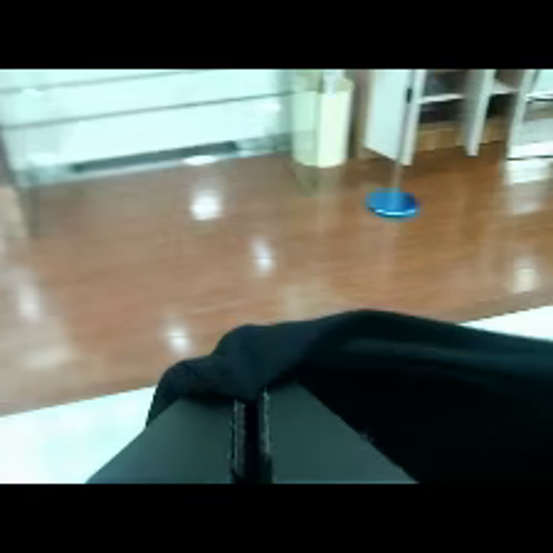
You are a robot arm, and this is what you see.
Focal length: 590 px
(1) Pixel (119,438): less than 200 centimeters from camera? Return a boolean.
Solution: True
(2) Find the distance between pixel (522,314) and the camera. Answer in centimetres. A rough figure will do. Tell me briefly.
Solution: That's 104 centimeters.
(3) How far from pixel (119,438) is pixel (522,314) (centimetres)? A rough figure will do. Tell me briefly.
Solution: Close to 71 centimeters.
(4) How far from the camera would you say pixel (114,408) is (centimetres)? A rough figure will do. Tell me briefly.
Solution: About 90 centimeters.
